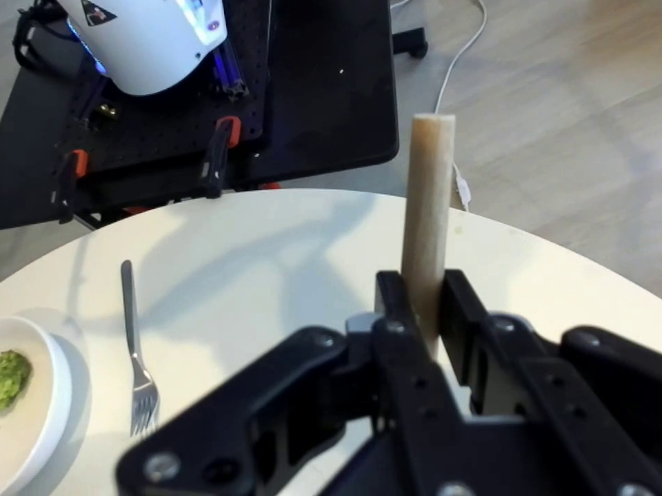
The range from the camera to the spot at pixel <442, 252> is 6.3 in.
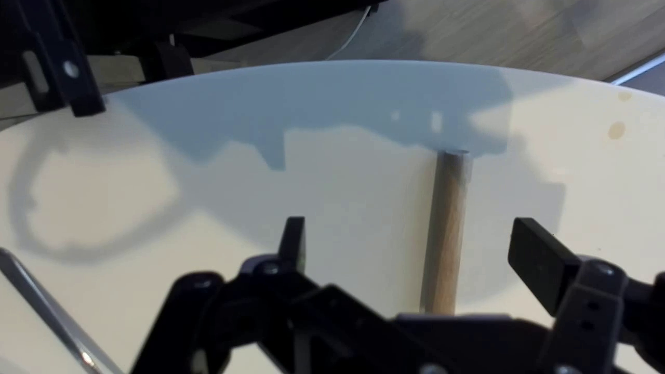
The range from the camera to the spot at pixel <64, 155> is 8.5 in.
